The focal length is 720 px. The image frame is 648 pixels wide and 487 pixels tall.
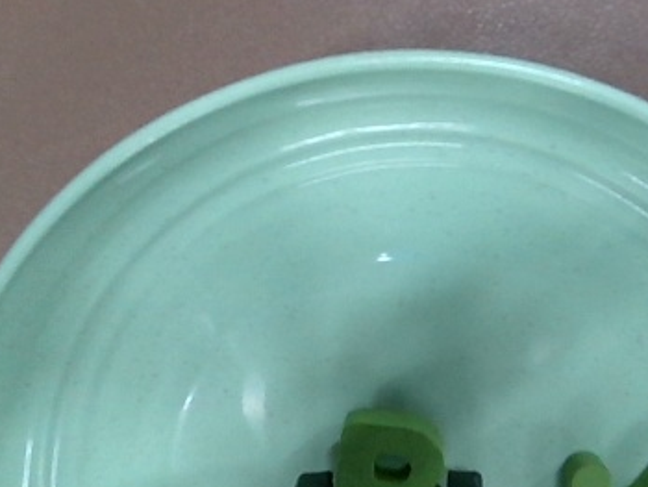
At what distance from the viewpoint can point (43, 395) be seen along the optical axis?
16.2 cm

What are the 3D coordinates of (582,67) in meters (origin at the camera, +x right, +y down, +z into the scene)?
(0.055, -0.038, 0.147)

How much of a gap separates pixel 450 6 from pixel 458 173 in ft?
0.117

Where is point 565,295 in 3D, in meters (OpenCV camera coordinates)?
(0.053, 0.011, 0.150)

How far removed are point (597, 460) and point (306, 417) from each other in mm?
66

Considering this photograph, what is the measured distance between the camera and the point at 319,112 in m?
0.143

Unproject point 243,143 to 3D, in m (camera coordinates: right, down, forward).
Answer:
(-0.015, -0.020, 0.146)

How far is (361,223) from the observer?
15.5cm

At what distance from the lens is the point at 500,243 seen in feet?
0.496

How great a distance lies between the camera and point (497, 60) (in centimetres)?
13.4

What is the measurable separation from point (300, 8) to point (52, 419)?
0.103m

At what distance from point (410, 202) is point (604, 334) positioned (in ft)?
0.169

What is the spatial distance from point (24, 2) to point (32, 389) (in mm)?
83

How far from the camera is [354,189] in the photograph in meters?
0.153

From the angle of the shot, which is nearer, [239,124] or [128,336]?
[239,124]

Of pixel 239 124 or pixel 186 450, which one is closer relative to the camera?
pixel 239 124

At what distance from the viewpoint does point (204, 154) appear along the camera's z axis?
14.6 centimetres

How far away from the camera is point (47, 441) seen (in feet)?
0.539

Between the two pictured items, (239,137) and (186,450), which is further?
(186,450)

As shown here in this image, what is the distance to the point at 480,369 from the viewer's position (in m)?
0.156

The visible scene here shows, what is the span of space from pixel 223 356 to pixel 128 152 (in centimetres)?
5.1
